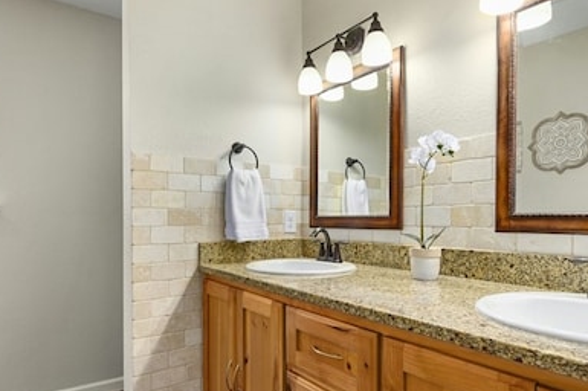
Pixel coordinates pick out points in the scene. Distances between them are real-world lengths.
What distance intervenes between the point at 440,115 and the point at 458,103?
0.08m

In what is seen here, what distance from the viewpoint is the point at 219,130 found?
194 cm

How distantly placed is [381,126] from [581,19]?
78cm

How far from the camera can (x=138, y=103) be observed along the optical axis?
172cm

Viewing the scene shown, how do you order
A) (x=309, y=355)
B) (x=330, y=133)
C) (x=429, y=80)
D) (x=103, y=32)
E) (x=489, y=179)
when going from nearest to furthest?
(x=309, y=355)
(x=489, y=179)
(x=429, y=80)
(x=330, y=133)
(x=103, y=32)

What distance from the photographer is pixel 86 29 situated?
256cm

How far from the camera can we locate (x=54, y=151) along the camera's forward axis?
2390 millimetres

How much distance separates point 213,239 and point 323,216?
0.59m

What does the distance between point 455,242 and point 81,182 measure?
2259 millimetres

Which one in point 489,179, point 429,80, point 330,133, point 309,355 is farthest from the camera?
point 330,133

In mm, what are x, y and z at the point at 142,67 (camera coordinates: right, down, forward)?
(-670, -556, 1742)

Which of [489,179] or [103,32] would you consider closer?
[489,179]

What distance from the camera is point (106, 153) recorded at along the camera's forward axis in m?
2.57

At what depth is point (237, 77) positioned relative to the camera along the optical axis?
2022 mm

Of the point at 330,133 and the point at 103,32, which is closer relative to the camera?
the point at 330,133

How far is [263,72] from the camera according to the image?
6.96ft

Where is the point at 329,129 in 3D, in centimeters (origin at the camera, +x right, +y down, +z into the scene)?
(19, -34, 207)

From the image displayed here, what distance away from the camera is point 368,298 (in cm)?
102

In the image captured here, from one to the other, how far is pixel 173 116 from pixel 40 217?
4.02 feet

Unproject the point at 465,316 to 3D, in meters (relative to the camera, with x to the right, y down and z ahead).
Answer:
(0.38, 0.27, 0.83)

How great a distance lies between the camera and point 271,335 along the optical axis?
1.29 m

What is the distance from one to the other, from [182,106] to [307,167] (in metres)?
0.75
